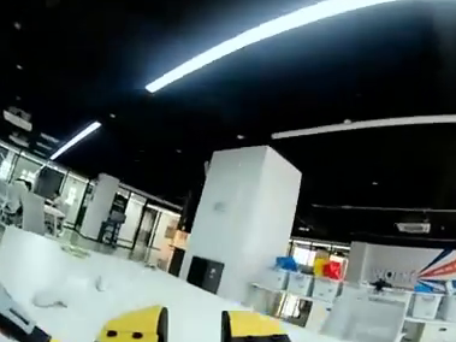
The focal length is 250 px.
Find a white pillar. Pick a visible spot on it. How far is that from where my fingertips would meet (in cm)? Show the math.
Where the fingertips would meet: pixel (215, 289), depth ≈ 12.8 cm
White pillar: pixel (243, 220), depth ≈ 312.0 cm
Ahead = object depth - fingertip depth = 312.0 - 12.8 = 299.2 cm
Right of the fingertips ≈ 60.0 cm
Down from the fingertips ≈ 38.2 cm
Straight-line distance = √(ahead² + right² + down²) = √(299.2² + 60.0² + 38.2²) = 307.5 cm
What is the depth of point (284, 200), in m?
3.518
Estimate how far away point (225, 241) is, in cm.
318.7
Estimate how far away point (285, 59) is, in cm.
207.0
